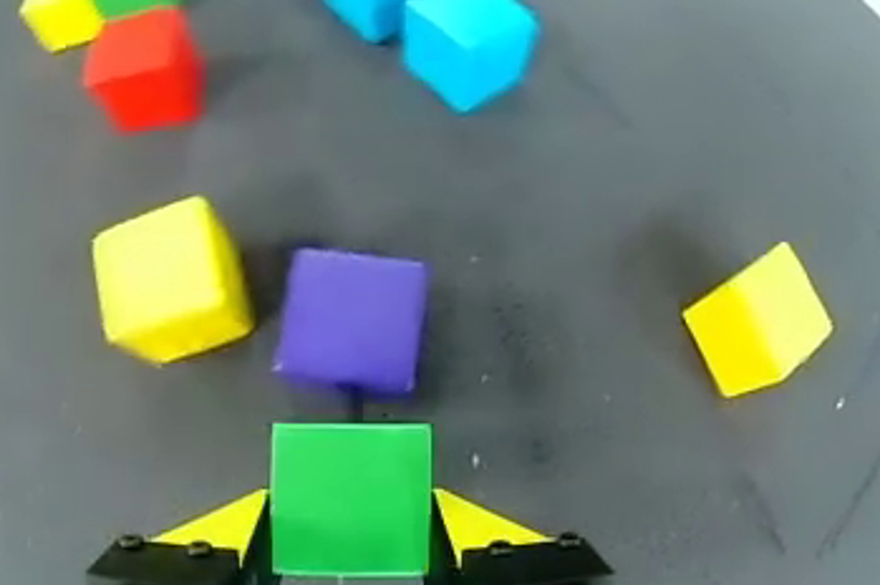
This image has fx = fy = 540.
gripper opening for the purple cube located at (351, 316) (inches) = 1.2
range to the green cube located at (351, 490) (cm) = 9.4
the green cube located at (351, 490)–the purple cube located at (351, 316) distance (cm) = 3.8
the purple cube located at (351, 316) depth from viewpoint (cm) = 11.5
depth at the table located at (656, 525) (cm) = 12.7
